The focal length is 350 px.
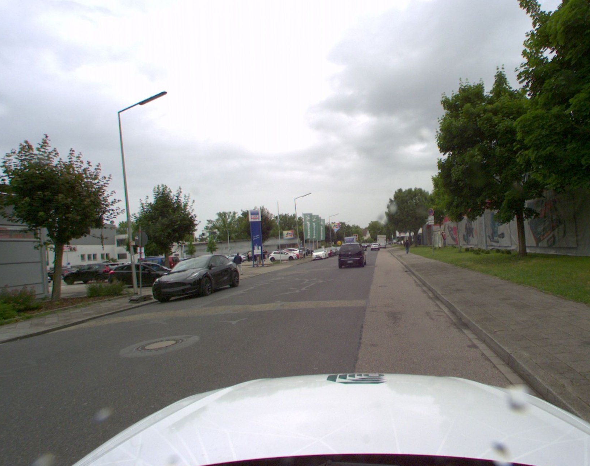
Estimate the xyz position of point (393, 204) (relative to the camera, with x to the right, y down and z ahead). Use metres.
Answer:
(17.73, -4.84, 59.61)

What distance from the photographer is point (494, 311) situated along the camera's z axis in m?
6.14

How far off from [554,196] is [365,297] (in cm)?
1328

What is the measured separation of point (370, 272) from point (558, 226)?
972 centimetres

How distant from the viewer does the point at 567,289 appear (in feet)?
22.0

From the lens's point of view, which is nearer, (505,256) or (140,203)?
(505,256)

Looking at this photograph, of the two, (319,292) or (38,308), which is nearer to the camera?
(319,292)

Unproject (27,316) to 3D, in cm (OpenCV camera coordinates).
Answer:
(-845, 270, 1294)

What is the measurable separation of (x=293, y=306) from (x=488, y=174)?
10745mm

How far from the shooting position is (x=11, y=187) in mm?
14740

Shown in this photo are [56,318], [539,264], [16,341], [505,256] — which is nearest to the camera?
[16,341]

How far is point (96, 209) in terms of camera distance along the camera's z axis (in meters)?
16.6

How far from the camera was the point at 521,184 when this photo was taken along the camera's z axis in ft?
42.7

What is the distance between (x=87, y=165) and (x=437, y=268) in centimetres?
1659

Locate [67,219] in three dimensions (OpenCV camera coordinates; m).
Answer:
(-8.93, -0.53, 15.99)

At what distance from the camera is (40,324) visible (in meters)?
11.8

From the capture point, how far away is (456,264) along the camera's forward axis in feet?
54.0

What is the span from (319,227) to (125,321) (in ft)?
172

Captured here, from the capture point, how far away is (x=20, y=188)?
15.1 metres

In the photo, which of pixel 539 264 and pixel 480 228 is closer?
pixel 539 264

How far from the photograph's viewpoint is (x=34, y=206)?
1556cm

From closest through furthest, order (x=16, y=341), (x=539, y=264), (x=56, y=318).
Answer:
(x=16, y=341) < (x=539, y=264) < (x=56, y=318)

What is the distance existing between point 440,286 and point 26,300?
14.2m
